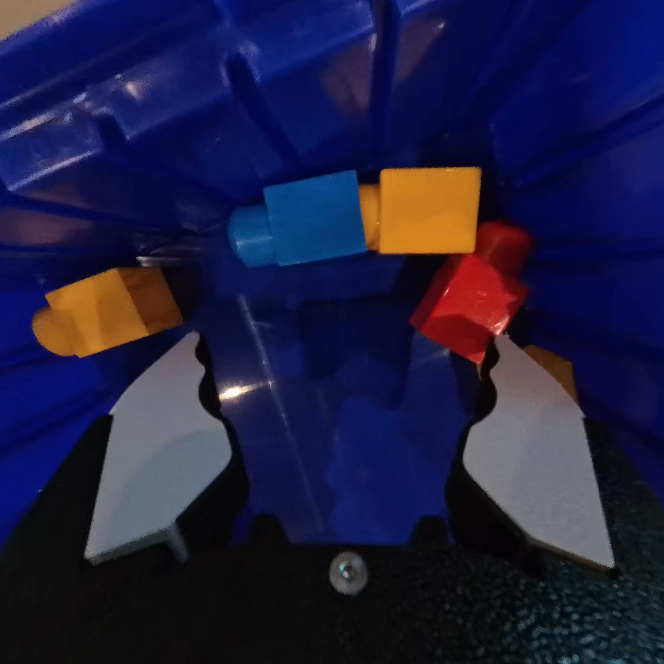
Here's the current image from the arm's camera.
- Give me the range from the camera to point x=589, y=37. (in millimetres) Reply in plain English.
- The distance from the camera to point x=589, y=37 is 86 mm.
- Work out how far point x=486, y=154 is from the camera's viewpoint. (in millimetres) Reply in plain English.
- Measured from the camera, point x=486, y=154 is 150 mm away.
- between point x=194, y=501 and point x=242, y=427 which is further from camera
Reply in plain English.
- Comparing point x=242, y=427 and point x=194, y=501, the more distant object is point x=242, y=427.
- If you measured straight from point x=486, y=154 to point x=589, y=37 with a ruler, what would you get? (in millimetres) Reply in plain English.
- distance from point x=486, y=154 to point x=589, y=37 is roughly 64 mm
